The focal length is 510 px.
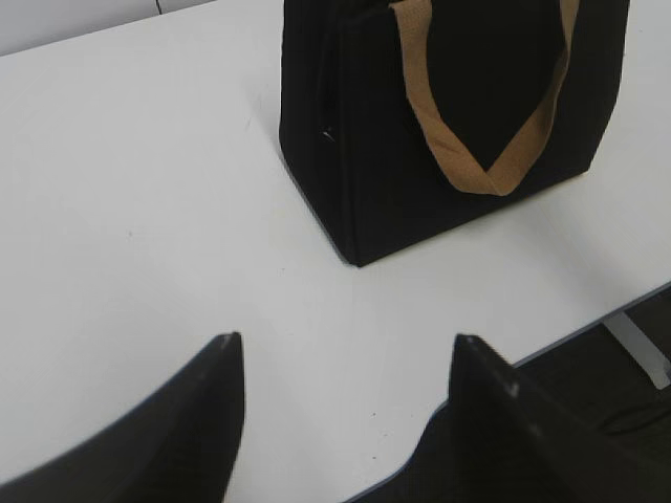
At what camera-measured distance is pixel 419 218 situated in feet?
1.398

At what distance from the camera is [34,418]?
0.362 metres

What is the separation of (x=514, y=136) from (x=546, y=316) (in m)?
0.143

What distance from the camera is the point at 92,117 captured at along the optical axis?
1.865 feet

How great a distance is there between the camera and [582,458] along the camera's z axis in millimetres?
73

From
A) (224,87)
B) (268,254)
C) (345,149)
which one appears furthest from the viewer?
(224,87)

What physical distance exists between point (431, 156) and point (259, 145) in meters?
0.221

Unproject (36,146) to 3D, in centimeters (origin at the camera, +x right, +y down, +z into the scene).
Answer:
(-31.5, -9.4, 54.1)

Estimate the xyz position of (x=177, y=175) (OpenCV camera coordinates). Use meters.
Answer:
(-0.160, -0.061, 0.512)

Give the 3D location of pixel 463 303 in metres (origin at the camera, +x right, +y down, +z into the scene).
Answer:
(0.101, 0.054, 0.416)

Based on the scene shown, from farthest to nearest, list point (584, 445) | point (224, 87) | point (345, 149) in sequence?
point (224, 87) → point (345, 149) → point (584, 445)

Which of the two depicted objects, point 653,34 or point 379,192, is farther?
point 653,34

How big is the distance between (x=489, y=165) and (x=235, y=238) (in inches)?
8.88

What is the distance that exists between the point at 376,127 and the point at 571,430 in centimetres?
28.6

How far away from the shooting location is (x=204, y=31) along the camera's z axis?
2.229ft

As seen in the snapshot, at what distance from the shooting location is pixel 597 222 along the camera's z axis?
467 mm

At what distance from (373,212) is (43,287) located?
0.921 ft

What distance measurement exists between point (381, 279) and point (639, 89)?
399mm

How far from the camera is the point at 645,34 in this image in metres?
0.664

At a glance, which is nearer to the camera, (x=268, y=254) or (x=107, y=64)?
(x=268, y=254)

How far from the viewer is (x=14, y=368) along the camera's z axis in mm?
386

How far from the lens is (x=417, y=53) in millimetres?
323

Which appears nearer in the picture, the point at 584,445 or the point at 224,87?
the point at 584,445
